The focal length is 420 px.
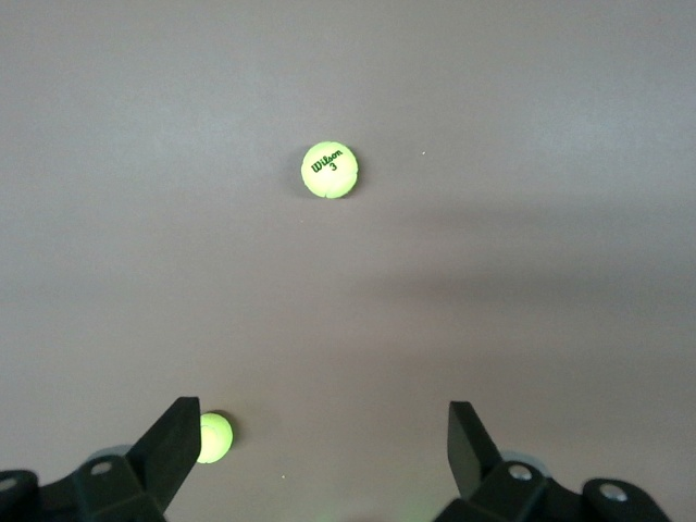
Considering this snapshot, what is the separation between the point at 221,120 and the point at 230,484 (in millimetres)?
547

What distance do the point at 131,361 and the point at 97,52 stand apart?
1.377 feet

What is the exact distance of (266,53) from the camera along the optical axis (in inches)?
20.58

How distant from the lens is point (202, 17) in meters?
0.515

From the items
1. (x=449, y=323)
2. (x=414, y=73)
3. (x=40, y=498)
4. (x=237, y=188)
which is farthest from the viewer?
(x=449, y=323)

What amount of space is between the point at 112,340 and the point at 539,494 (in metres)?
0.649

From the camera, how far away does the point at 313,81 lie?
1.735 feet

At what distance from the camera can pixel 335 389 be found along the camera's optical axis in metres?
0.622

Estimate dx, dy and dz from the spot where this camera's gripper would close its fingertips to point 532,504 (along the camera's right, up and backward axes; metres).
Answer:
(0.051, 0.009, 0.071)

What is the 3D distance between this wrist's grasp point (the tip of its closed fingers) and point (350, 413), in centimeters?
49.3

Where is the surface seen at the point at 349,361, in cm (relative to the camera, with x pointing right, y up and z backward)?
(-0.3, -13.9, -61.2)

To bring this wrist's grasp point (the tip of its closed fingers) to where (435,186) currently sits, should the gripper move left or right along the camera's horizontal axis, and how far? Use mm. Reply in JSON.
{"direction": "right", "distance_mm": 121}

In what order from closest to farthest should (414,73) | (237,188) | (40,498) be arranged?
(40,498)
(414,73)
(237,188)

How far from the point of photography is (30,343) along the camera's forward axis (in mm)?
613

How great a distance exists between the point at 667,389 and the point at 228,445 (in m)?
0.648

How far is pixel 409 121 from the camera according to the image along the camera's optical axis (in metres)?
0.538

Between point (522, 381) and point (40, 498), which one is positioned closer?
point (40, 498)

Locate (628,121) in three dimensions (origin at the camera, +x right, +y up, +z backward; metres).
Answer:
(0.354, 0.185, -0.534)

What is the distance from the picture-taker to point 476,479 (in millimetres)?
117

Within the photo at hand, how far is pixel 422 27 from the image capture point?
514 millimetres

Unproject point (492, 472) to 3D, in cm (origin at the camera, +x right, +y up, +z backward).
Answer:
(3.7, -5.4, -10.9)

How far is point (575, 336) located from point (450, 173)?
0.973 ft

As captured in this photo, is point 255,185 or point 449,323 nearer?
point 255,185

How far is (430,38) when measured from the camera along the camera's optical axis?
0.516m

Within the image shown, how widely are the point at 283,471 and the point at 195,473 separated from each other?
5.50 inches

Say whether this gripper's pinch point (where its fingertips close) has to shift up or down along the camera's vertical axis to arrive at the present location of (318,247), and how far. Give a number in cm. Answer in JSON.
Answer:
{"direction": "up", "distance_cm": 8.7}

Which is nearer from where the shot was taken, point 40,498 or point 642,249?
point 40,498
